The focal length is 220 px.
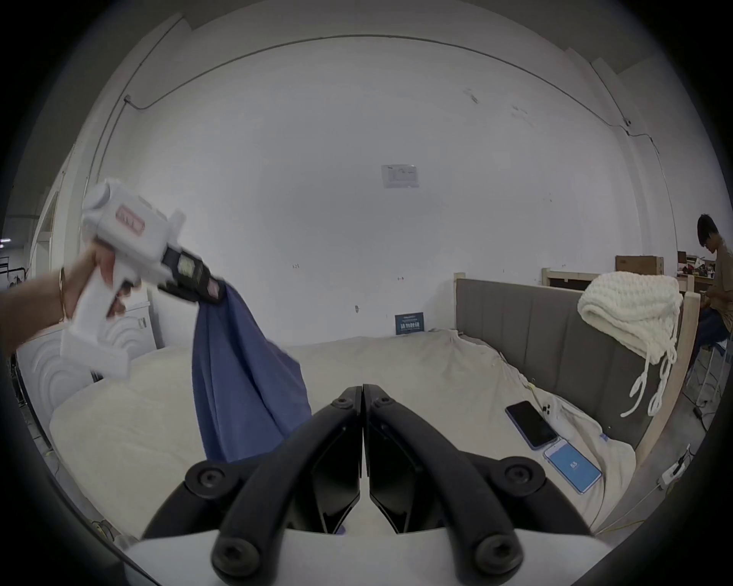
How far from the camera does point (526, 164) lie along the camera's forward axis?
1.196m

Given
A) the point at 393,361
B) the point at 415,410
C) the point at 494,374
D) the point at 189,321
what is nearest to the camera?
the point at 415,410

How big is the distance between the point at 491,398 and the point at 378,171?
1276 millimetres

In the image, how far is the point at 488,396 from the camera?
0.525m

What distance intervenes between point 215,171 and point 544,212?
8.115ft

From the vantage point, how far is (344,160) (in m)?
1.165

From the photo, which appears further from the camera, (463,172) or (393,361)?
(463,172)

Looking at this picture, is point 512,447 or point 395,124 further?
point 395,124

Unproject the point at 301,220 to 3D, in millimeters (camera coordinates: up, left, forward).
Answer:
(434, 386, 1201)

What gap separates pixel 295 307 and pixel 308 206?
2.000 feet

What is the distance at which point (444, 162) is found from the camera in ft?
3.902

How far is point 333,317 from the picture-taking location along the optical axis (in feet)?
4.184

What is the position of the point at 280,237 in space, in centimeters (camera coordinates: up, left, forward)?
(33.4, 51.9, 120.6)

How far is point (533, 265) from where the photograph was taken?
1.295m

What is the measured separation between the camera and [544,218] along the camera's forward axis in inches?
49.42

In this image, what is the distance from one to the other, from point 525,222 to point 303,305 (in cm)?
164.9

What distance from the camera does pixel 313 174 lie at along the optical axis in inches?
45.98

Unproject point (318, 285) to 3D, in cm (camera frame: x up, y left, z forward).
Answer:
(4.8, 28.5, 125.1)

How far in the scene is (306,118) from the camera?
110.7 centimetres

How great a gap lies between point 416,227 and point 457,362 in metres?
0.813

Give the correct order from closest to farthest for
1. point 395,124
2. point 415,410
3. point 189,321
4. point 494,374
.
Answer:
point 415,410, point 494,374, point 395,124, point 189,321

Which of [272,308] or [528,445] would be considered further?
[272,308]

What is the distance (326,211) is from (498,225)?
3.700 feet
